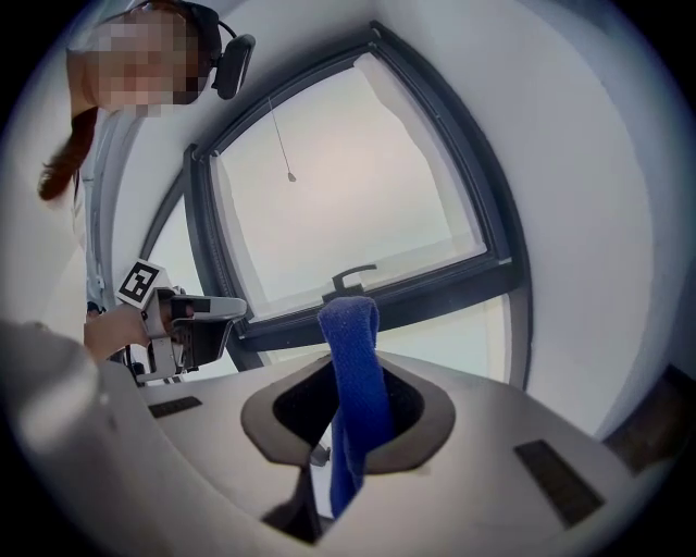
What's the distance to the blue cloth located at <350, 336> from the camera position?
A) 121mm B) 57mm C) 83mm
C) 83mm
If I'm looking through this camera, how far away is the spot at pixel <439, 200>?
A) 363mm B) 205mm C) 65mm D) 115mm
A) 363mm
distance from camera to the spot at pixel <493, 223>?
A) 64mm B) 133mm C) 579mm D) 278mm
D) 278mm
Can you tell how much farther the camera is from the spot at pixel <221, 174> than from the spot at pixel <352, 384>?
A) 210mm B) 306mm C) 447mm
C) 447mm
